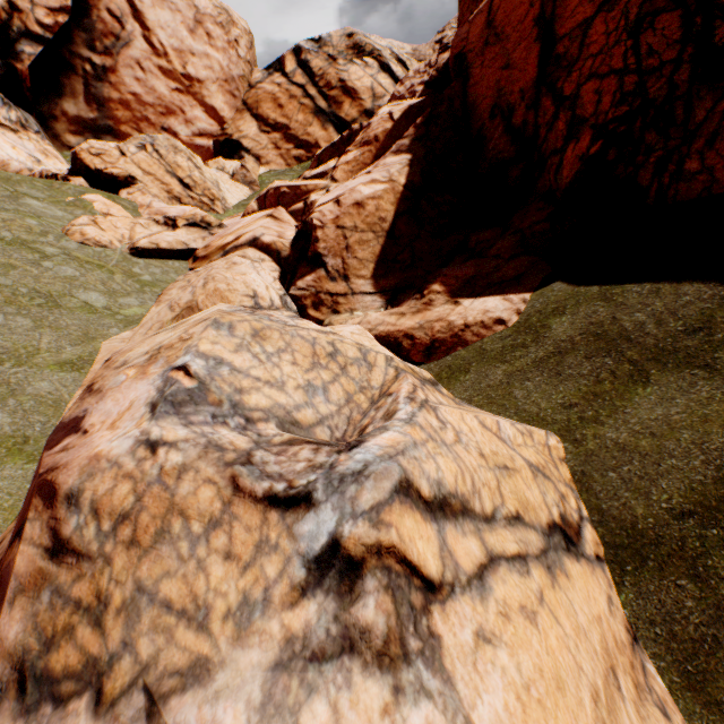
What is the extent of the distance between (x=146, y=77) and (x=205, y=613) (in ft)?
140

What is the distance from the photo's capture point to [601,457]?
794 cm

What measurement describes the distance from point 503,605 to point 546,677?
0.63 meters

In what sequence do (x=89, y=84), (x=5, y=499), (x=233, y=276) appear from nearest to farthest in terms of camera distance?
1. (x=5, y=499)
2. (x=233, y=276)
3. (x=89, y=84)

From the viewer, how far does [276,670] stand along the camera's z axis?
2.70 m

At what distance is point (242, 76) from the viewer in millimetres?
37125

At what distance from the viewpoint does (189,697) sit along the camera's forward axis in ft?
8.43

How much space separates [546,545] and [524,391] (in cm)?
537

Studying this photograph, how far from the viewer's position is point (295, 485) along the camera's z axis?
11.4 ft

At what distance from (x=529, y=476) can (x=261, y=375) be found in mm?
4661

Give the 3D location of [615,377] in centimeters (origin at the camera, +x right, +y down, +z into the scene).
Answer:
(627, 38, 894)

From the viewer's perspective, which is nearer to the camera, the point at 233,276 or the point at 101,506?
the point at 101,506

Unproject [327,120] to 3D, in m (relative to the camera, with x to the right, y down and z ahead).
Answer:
(-3.47, -24.29, 36.41)

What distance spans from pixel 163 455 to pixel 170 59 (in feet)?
140

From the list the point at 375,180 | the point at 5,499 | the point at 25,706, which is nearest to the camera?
the point at 25,706

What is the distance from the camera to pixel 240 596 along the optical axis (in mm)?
2963

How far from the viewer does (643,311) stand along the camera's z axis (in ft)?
31.2

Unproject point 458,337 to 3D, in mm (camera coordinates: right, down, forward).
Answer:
(3210, -807, 12016)

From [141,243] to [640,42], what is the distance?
21227 millimetres

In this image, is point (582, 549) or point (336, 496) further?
point (582, 549)

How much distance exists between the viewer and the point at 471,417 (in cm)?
617

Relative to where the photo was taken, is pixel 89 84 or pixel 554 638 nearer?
pixel 554 638

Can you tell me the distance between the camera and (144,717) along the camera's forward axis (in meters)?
2.56
